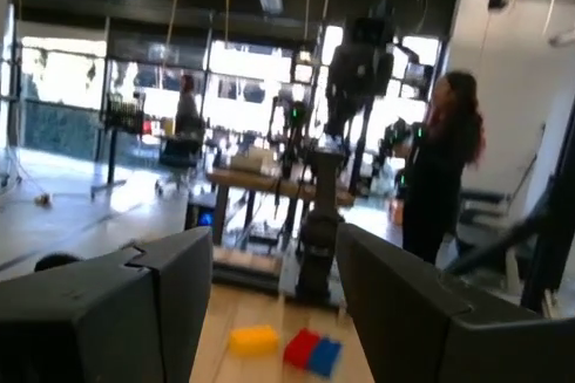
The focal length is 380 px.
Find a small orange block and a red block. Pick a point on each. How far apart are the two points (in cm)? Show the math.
Small orange block: pixel (252, 341), depth ~ 50.5 cm
Red block: pixel (299, 348), depth ~ 50.4 cm
Difference across the image ~ 6.3 cm
Depth difference = 50.5 - 50.4 = 0.1 cm
Distance = sqrt(difference across the image**2 + depth difference**2) = sqrt(6.3**2 + 0.1**2) = 6.3 cm
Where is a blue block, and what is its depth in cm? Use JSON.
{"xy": [325, 354], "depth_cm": 49.7}
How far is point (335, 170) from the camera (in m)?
0.65
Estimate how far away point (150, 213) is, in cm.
369.8
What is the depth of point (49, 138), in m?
4.73
